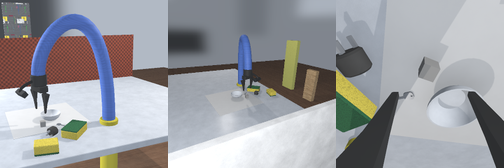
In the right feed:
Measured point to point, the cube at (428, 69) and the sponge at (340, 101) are 149 mm apart.
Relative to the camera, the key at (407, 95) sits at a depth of 228 mm.
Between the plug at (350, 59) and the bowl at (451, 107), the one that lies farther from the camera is the bowl.
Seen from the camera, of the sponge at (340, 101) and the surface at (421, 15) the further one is the sponge at (340, 101).
